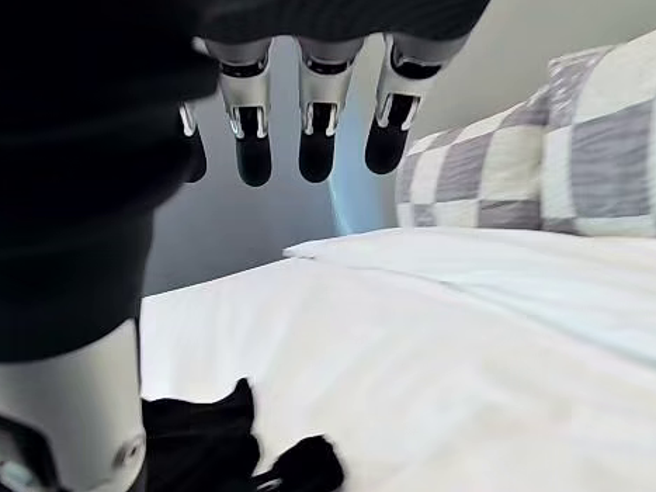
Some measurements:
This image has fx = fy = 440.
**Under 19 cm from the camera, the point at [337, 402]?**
nope

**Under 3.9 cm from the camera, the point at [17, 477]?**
nope

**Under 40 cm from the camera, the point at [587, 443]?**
yep

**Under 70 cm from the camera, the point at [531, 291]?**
yep

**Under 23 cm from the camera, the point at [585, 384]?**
nope

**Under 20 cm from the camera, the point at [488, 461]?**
nope

